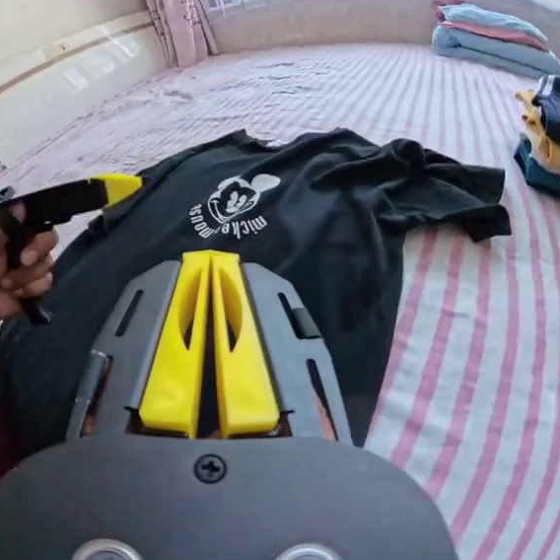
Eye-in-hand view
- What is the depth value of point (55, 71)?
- About 89.4 centimeters from the camera.
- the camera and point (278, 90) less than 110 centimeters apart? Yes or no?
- Yes
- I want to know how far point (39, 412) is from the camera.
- I'd estimate 20.3 centimeters.
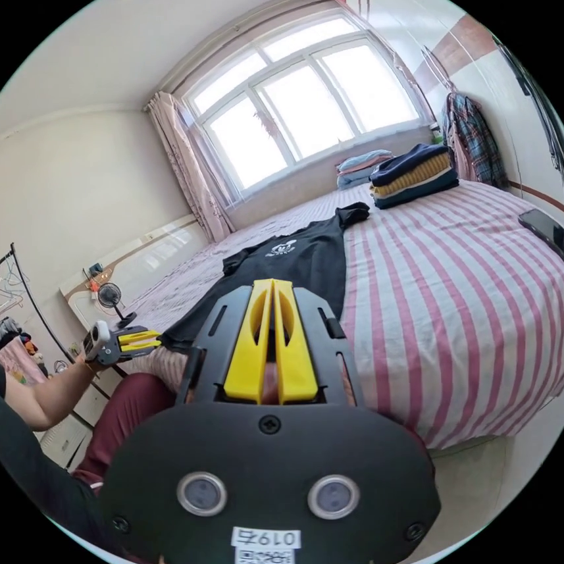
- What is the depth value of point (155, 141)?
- About 171.2 centimeters from the camera.
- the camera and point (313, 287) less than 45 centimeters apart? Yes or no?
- Yes
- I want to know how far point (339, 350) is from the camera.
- I'd estimate 7.4 centimeters.
